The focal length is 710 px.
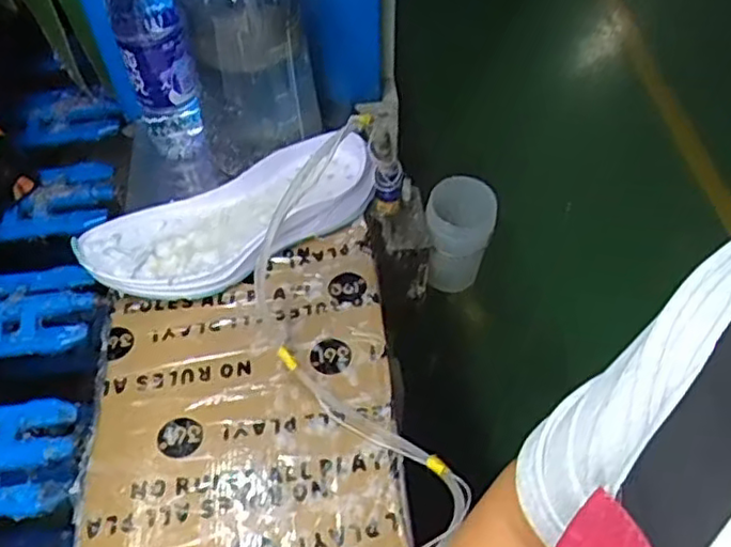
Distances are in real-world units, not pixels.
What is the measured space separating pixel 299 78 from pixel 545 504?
43.6 cm

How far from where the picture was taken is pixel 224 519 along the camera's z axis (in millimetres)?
504

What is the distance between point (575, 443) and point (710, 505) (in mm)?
108

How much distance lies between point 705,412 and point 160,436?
1.359ft

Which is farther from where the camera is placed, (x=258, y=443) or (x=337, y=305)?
(x=337, y=305)

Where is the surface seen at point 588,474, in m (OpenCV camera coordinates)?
(0.102, 0.092, 0.324)

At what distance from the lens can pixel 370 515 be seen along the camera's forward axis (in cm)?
50.5

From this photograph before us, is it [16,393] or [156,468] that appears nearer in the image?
[156,468]

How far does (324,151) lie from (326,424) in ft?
0.688

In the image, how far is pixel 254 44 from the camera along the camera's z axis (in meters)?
0.611

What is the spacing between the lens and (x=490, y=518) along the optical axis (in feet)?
1.369

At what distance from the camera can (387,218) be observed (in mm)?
714

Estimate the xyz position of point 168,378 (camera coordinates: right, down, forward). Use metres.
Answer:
(-0.161, 0.086, 0.577)

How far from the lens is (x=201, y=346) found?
59.6cm

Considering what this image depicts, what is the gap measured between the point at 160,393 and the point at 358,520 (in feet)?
0.622

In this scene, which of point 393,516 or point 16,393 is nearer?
point 393,516

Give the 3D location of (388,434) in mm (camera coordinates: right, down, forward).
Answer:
(18, 123, 540)

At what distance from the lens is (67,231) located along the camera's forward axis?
728 mm

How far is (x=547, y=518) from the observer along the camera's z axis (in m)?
0.375

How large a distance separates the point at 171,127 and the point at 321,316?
0.904 feet

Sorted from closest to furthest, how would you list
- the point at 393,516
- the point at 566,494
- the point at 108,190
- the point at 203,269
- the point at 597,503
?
the point at 597,503
the point at 566,494
the point at 393,516
the point at 203,269
the point at 108,190

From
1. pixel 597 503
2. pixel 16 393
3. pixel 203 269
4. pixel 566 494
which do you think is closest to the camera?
pixel 597 503

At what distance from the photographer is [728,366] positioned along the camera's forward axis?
250 millimetres
